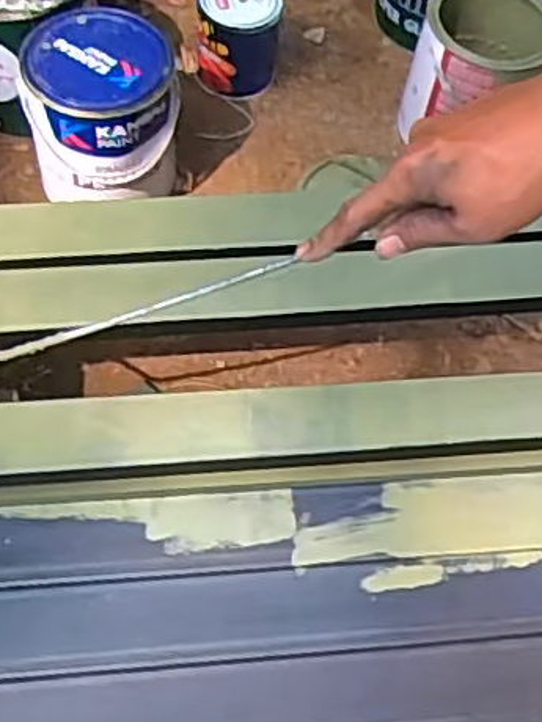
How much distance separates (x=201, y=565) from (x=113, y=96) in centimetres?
54.6

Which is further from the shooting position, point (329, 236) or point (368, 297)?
point (368, 297)

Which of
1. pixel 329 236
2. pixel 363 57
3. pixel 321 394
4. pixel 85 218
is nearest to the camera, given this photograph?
pixel 329 236

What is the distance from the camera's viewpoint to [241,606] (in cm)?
66.2

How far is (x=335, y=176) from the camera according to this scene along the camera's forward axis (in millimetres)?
1151

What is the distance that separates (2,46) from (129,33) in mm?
150

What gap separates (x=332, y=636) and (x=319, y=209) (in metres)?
0.358

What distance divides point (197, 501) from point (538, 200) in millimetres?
347

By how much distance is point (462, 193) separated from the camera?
47.5 cm

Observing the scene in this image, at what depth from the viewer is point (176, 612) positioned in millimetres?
657

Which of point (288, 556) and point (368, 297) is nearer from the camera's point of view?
point (288, 556)

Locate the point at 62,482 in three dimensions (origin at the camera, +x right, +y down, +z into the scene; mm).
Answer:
(-157, 91, 721)

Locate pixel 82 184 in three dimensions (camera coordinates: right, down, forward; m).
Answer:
(-0.217, -0.204, 1.069)

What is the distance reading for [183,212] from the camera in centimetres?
80.9

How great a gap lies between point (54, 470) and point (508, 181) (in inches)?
16.20

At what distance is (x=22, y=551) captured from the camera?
67.4 centimetres

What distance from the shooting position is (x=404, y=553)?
68.0 cm

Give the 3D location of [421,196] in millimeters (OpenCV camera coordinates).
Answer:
(81, -88, 492)

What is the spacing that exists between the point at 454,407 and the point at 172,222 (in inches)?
11.31

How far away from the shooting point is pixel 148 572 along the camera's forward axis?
0.669 m

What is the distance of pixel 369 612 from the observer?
662 millimetres

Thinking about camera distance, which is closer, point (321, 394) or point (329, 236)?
point (329, 236)

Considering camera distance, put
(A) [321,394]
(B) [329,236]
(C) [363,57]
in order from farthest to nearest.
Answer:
(C) [363,57] > (A) [321,394] > (B) [329,236]
